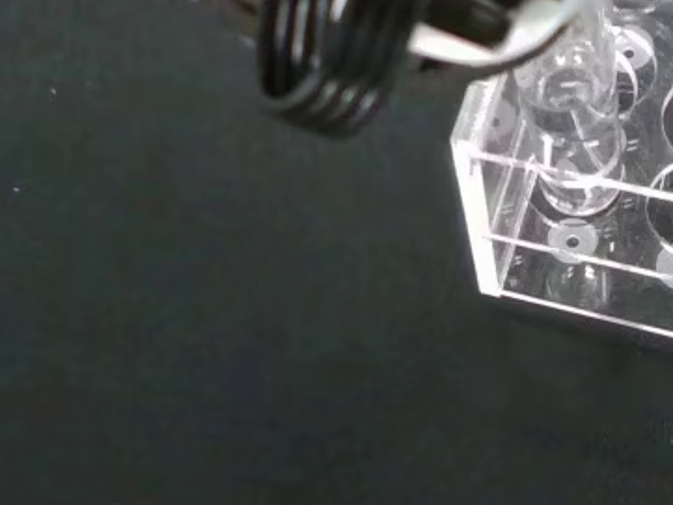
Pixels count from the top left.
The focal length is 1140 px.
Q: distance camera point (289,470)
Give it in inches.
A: About 10.0 in
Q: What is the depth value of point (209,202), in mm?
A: About 282 mm
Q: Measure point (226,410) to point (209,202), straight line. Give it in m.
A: About 0.053 m
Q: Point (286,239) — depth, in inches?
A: About 10.8 in
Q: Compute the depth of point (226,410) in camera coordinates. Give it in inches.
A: About 10.3 in
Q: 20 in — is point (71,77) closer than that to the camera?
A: Yes
